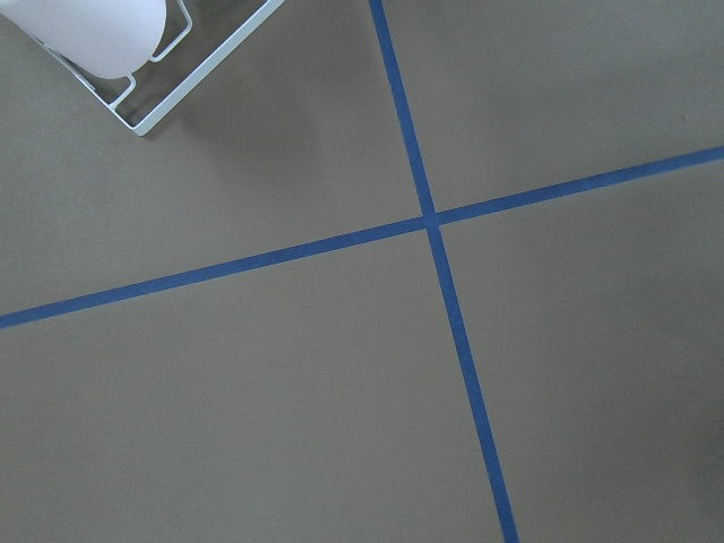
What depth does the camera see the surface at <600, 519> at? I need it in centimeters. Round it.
approx. 37 centimeters
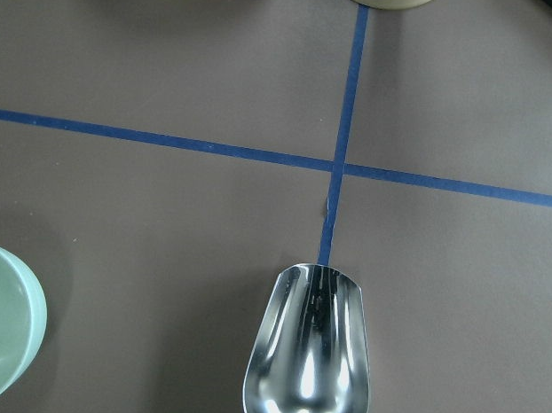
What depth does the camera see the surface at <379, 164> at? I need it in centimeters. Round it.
approx. 37 centimeters
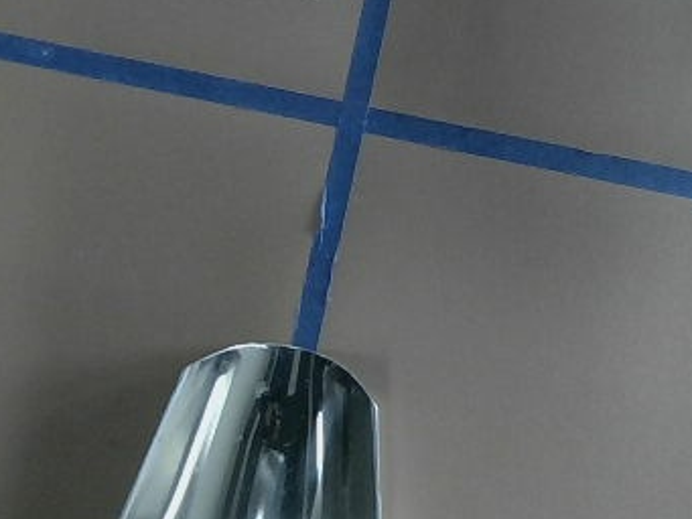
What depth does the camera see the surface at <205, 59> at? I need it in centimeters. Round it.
approx. 36 centimeters
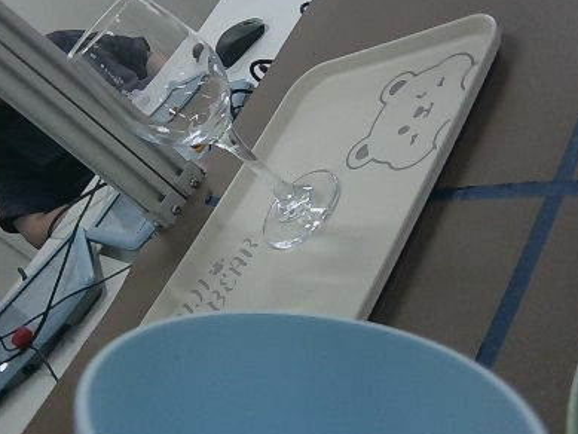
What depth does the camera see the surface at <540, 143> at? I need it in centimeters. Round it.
approx. 39 centimeters
